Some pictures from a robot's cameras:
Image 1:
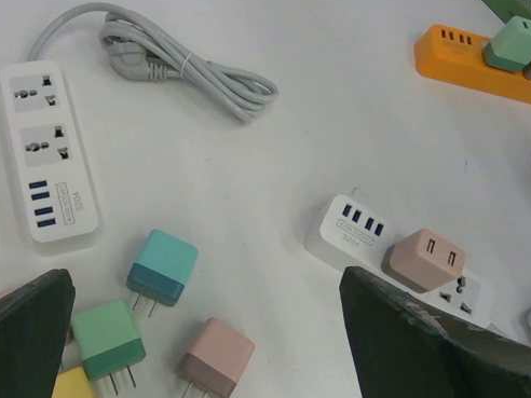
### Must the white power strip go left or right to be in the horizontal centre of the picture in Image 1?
Right.

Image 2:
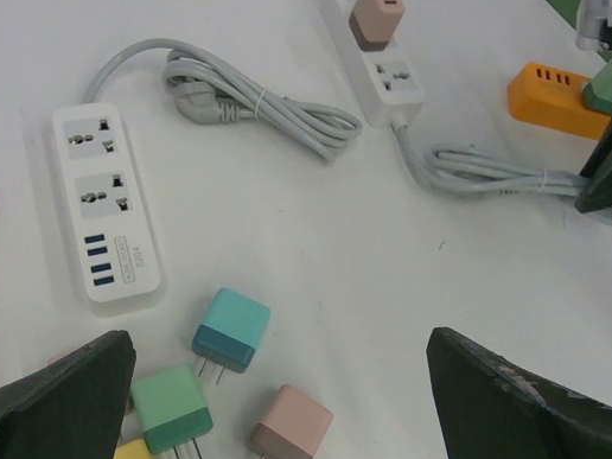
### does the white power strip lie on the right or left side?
Left.

